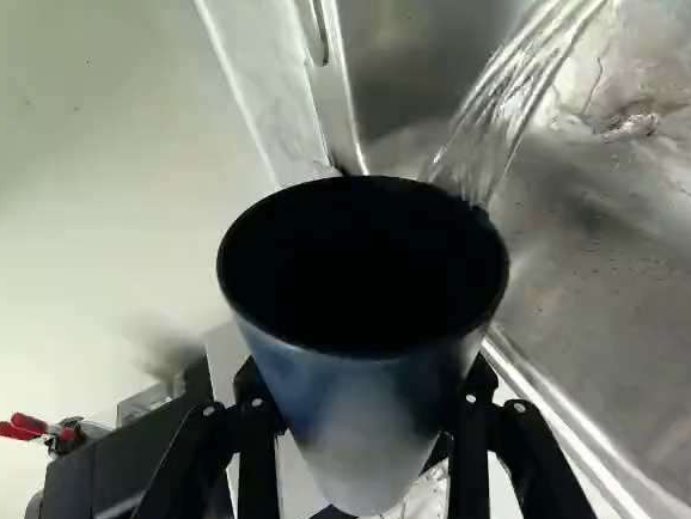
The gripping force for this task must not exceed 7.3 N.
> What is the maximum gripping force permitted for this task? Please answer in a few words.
7.3 N
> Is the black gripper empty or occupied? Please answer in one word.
Occupied
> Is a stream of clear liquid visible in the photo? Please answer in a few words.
Yes, it is visible.
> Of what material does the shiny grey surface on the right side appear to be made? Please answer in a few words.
Metal, possibly stainless steel
> From the viewpoint of this shot, is the point at 391,450 under 2in away? Answer in JSON.
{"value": false}
